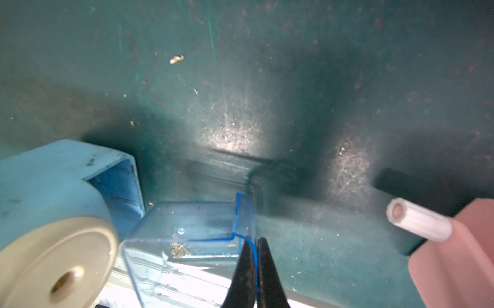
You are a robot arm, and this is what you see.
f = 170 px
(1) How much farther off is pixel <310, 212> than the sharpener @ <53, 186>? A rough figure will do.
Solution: 3 cm
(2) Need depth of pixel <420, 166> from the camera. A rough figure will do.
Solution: 8 cm
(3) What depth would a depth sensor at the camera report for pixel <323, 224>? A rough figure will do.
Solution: 11 cm
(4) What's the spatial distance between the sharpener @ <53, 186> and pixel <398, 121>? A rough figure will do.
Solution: 15 cm
